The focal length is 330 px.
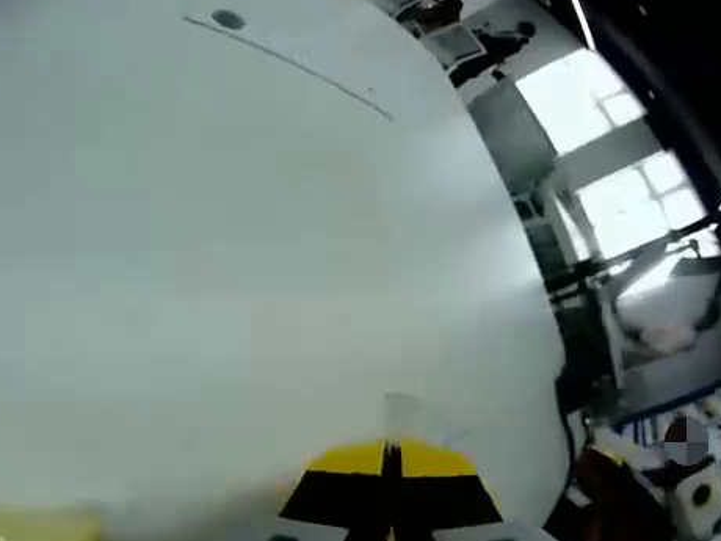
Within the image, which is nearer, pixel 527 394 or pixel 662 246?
pixel 527 394

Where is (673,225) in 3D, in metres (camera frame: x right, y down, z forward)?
(3.684, -0.585, 2.596)

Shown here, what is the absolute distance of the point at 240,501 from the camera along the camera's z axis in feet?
0.392

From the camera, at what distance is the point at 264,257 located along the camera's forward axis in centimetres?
18.8

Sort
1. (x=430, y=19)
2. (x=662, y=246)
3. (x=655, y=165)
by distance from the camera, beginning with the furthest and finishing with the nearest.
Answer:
1. (x=655, y=165)
2. (x=430, y=19)
3. (x=662, y=246)

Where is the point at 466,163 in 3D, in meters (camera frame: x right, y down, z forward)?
(0.188, -0.194, 0.556)

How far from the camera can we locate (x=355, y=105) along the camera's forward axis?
13.46 inches

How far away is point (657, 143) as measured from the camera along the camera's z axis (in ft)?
8.911

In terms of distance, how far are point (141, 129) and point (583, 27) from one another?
5177mm

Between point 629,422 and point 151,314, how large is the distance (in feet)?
12.619

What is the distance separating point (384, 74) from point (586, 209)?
407.9 centimetres

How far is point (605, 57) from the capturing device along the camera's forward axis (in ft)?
9.981

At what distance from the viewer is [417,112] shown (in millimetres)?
486

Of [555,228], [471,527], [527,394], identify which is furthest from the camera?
[555,228]

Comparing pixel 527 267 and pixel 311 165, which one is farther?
pixel 527 267

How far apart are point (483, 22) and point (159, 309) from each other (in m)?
6.391

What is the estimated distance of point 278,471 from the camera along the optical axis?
140 mm

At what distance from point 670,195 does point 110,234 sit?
15.348 ft

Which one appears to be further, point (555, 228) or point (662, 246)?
point (555, 228)

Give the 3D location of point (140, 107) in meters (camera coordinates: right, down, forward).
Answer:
(-0.139, -0.100, 0.153)

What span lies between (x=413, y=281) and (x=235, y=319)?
0.550 feet

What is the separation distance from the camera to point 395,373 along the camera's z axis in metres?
0.227

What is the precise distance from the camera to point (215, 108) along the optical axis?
0.650 feet
